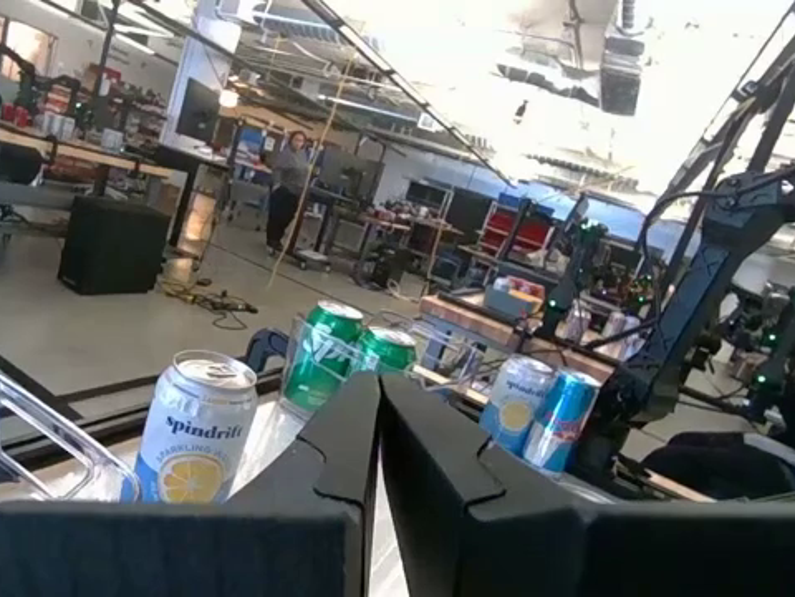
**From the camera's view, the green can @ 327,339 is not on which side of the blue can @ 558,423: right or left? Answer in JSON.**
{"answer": "right"}

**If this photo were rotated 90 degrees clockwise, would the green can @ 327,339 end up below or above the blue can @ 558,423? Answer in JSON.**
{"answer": "above"}

